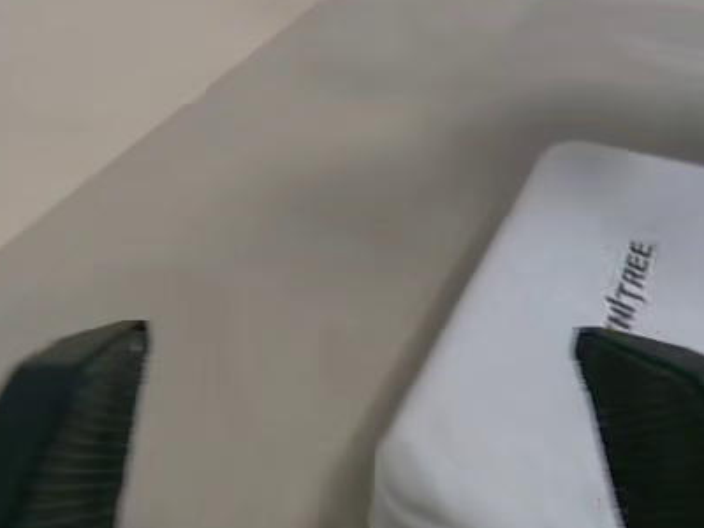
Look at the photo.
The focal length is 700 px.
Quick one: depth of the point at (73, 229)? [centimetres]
27.0 cm.
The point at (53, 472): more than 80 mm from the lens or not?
No.
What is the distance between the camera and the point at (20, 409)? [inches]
2.7 in.
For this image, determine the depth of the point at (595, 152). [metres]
0.272 m.
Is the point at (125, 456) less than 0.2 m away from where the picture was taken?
Yes.
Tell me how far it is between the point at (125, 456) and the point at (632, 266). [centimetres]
17.7 cm.
